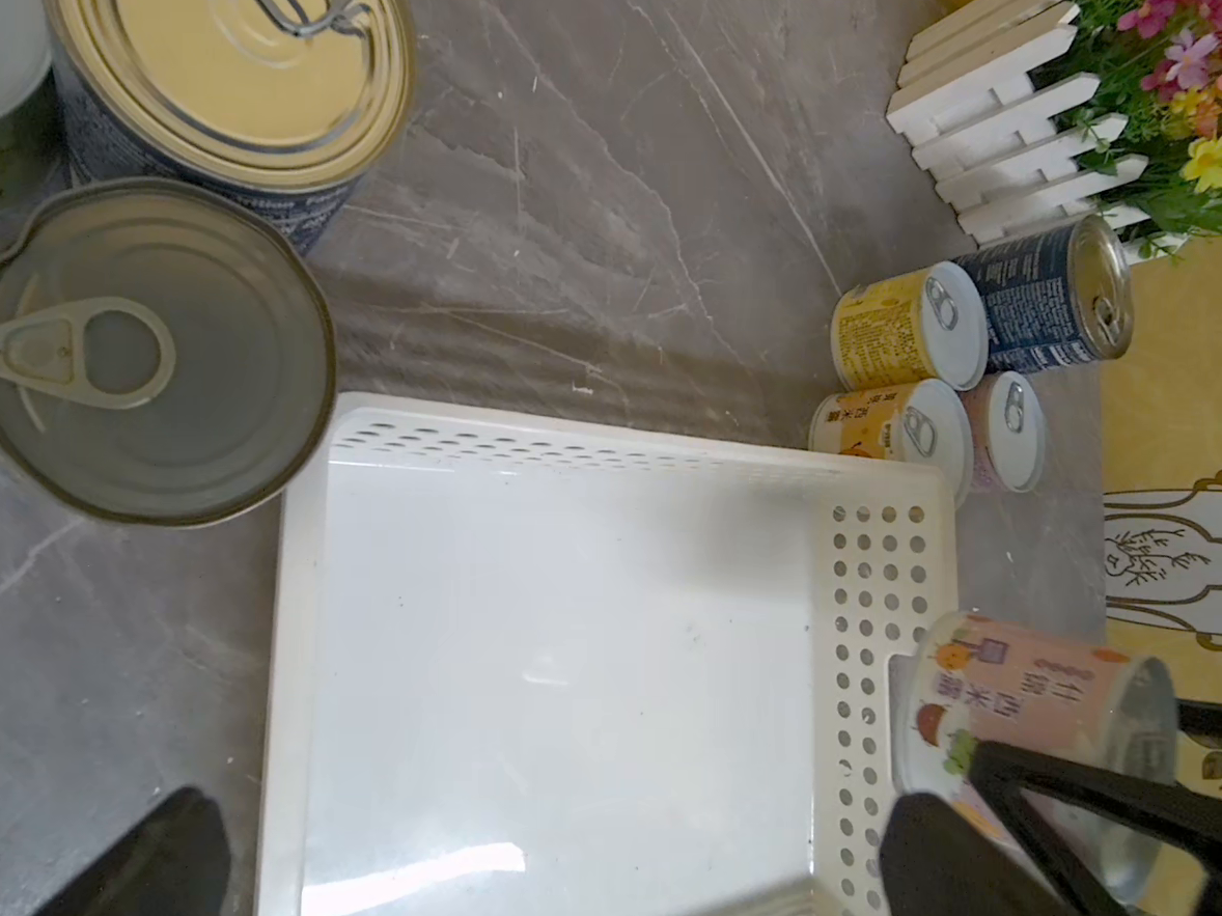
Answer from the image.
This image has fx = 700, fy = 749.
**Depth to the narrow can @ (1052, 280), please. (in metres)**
0.419

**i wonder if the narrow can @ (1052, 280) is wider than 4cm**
Yes.

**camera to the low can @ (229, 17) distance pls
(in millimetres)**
170

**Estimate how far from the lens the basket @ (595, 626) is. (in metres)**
0.339

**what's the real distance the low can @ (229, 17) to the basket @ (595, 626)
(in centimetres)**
26.9

